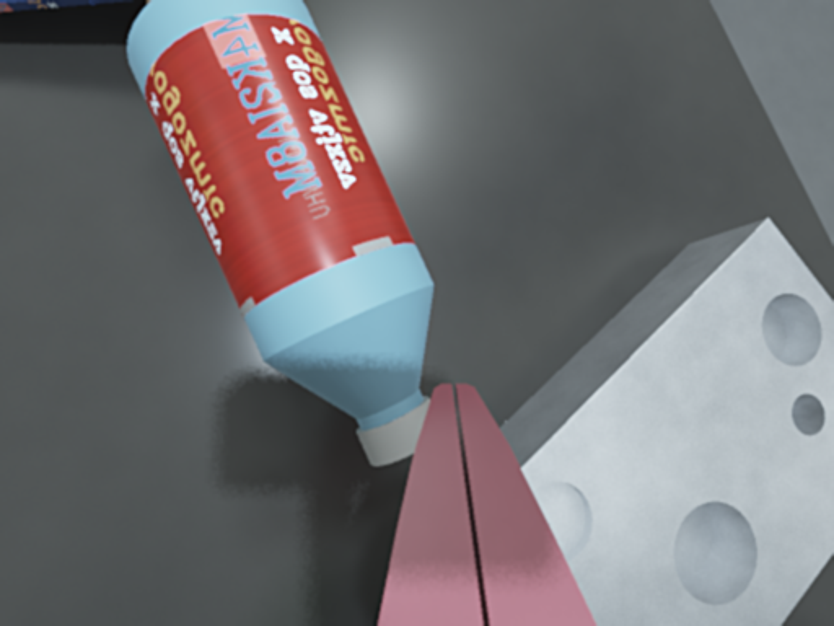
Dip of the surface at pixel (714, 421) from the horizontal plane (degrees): 0°
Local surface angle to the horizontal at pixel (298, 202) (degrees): 4°
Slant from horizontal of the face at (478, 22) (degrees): 0°
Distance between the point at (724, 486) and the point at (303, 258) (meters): 0.19 metres
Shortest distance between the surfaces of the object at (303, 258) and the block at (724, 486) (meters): 0.03 metres
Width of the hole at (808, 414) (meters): 0.02 metres
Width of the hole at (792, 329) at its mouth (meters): 0.03 metres
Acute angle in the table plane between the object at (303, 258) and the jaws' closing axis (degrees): 66°
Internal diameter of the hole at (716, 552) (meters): 0.04 metres
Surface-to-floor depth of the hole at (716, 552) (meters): 0.02 metres
